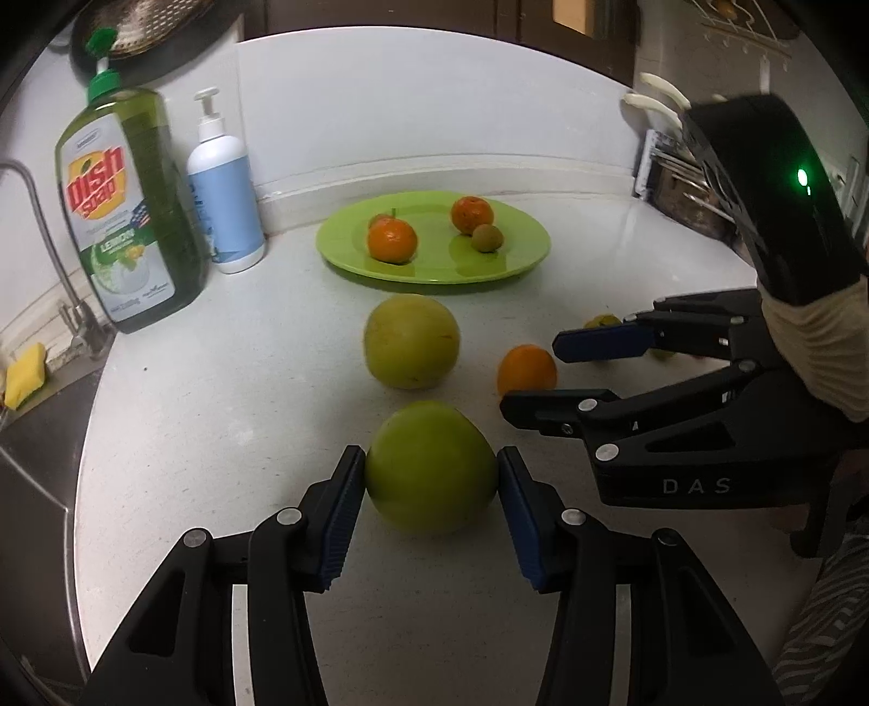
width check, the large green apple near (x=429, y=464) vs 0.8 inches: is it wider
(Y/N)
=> Y
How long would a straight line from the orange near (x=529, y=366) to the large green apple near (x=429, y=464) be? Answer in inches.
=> 3.2 inches
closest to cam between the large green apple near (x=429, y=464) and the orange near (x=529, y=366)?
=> the large green apple
